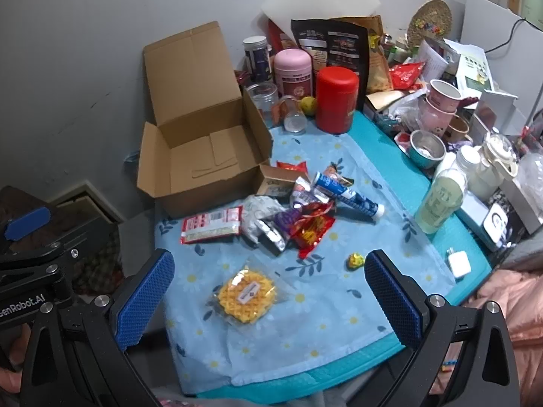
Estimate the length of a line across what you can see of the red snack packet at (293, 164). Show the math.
True size ≈ 6.3 cm
Opposite edges: (277, 161), (306, 167)
Apparent size = √((306 − 277)² + (167 − 161)²) = 30 px
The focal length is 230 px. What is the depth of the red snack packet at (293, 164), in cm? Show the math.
Depth = focal length × true size / apparent size = 230 × 6.3 / 30 = 48.3 cm
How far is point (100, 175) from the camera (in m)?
0.75
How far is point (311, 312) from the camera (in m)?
0.32
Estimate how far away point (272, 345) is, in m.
0.29
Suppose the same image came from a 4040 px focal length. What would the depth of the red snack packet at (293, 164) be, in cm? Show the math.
Depth = focal length × true size / apparent size = 4040 × 6.3 / 30 = 848.4 cm
